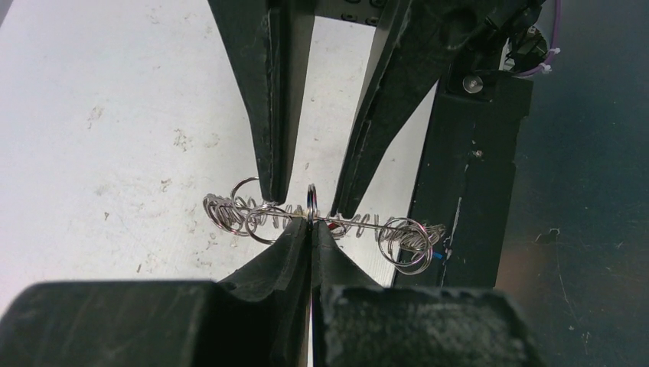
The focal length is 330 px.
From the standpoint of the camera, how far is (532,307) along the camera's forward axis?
44.4cm

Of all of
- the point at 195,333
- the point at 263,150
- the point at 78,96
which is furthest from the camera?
the point at 78,96

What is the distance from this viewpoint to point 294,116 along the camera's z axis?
4.48 inches

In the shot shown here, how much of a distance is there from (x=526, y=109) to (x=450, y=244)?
235 mm

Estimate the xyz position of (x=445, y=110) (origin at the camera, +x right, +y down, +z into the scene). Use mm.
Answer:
(184, -115, 493)

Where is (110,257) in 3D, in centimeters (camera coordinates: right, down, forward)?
(-30.2, 9.9, 46.7)

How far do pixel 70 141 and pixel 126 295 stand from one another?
23.50 inches

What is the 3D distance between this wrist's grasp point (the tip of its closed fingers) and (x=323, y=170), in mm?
335

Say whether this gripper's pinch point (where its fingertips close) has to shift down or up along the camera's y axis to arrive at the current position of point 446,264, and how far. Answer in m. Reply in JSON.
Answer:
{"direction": "down", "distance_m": 0.089}

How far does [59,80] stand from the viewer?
0.515 meters

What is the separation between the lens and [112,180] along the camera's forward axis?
0.486 metres

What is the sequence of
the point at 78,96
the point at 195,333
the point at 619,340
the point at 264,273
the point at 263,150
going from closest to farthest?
the point at 195,333, the point at 264,273, the point at 263,150, the point at 619,340, the point at 78,96

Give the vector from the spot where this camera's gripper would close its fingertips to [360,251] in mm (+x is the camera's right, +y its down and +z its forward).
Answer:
(58, 73, 314)

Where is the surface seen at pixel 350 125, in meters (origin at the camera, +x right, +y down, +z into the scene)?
(0.042, -0.093, 0.493)

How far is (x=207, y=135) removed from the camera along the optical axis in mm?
495

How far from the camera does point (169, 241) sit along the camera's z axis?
0.469 metres

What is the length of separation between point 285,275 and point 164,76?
528mm

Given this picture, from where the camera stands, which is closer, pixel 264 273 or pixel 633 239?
pixel 264 273

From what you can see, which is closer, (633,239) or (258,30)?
(258,30)

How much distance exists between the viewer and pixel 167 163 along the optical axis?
1.604 feet

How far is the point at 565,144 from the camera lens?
1.578ft

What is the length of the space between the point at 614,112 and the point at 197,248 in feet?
2.107

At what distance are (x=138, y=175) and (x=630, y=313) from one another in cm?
71.2

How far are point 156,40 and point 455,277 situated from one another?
57.7 cm

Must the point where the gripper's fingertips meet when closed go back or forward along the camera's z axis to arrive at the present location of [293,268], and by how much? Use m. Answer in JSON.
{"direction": "back", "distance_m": 0.059}

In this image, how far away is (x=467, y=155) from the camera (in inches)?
18.87

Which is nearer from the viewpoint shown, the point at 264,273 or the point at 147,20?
the point at 264,273
